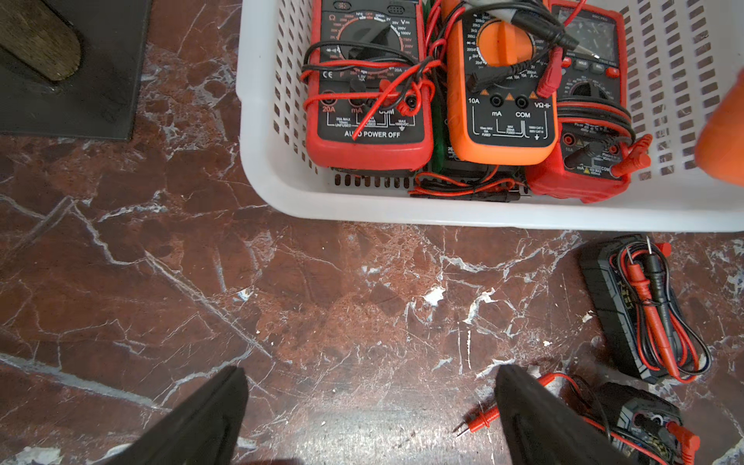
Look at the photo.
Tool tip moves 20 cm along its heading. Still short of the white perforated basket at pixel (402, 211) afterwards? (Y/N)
N
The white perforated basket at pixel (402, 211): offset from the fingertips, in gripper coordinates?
You'd move 1.8 cm to the right, 3.2 cm up and 7.1 cm forward.
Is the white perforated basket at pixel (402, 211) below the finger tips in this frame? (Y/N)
N.
